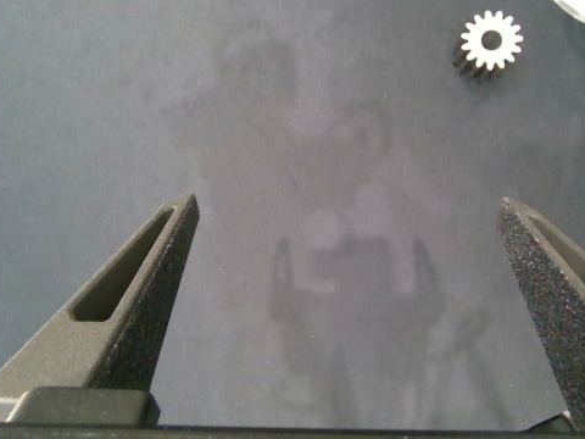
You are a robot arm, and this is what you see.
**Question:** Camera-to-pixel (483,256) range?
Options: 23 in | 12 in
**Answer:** 12 in

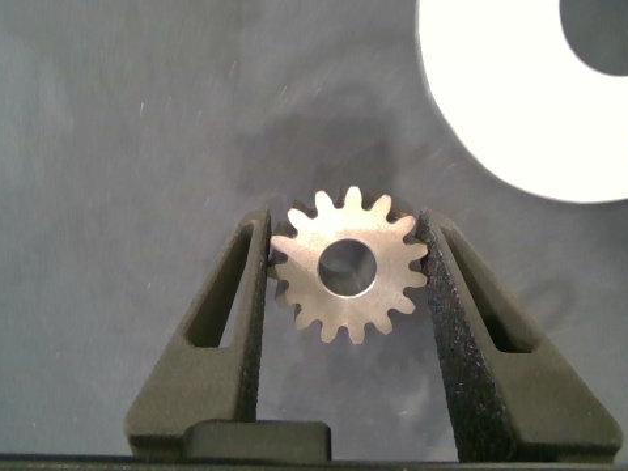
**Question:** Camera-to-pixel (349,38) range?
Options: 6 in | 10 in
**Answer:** 6 in

